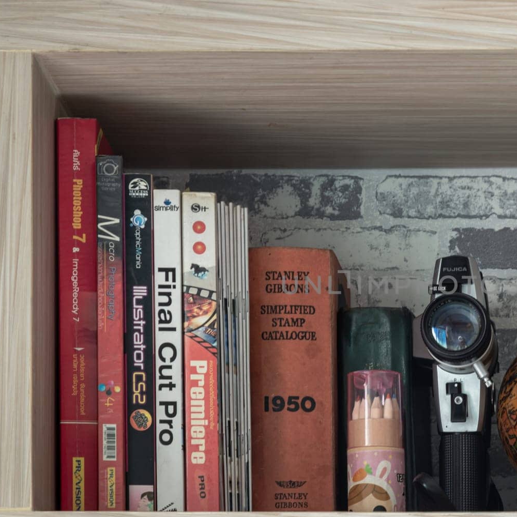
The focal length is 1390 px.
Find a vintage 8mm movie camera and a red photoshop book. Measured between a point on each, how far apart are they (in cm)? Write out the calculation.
Vintage 8mm movie camera: pixel (458, 384), depth ≈ 103.7 cm
Red photoshop book: pixel (80, 313), depth ≈ 96.6 cm
Gap across the image ≈ 27.2 cm
Depth gap = 103.7 − 96.6 = 7.1 cm
Distance = √(gap across the image² + depth gap²) = √(27.2² + 7.1²) = 28.1 cm
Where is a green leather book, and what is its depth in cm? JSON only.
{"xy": [361, 364], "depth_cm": 105.1}
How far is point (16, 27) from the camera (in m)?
0.95
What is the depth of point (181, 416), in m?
0.97
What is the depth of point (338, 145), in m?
1.14
